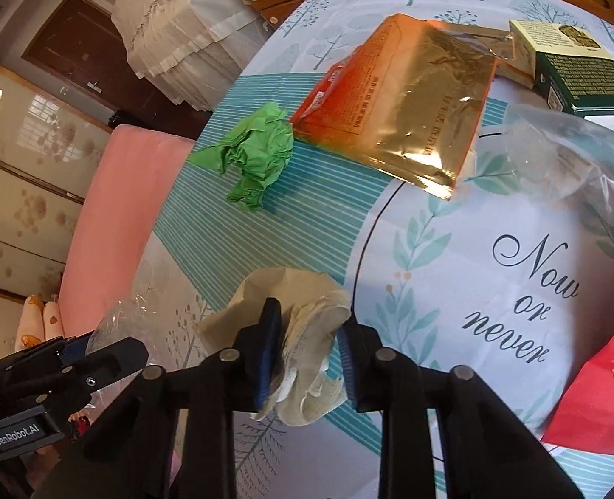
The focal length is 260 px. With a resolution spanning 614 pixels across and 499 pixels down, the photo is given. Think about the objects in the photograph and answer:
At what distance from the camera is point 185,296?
22.1 centimetres

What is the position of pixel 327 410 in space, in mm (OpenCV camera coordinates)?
(10, 80, 113)

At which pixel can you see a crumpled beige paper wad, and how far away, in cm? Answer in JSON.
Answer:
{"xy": [302, 320], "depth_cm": 9.6}

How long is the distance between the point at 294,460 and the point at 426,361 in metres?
0.11

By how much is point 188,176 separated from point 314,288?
0.764 ft

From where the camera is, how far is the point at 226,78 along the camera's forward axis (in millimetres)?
1112

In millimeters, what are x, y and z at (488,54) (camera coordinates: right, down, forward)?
(102, -106, 88)

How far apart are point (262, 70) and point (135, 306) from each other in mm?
331

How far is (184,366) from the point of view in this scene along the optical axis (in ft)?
0.66

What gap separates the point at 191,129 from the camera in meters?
1.73

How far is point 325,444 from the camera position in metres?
0.12

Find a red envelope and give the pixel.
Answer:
[612, 349]

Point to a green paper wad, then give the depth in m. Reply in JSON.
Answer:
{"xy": [252, 154], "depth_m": 0.156}

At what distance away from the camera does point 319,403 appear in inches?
4.40

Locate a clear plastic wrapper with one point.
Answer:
[570, 158]

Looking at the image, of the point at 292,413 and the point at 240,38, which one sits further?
the point at 240,38

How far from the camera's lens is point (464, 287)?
0.11 metres

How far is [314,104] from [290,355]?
0.594ft

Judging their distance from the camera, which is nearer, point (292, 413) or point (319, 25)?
point (292, 413)

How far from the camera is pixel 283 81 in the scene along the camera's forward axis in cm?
22.6

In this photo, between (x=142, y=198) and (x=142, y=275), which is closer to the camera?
(x=142, y=275)
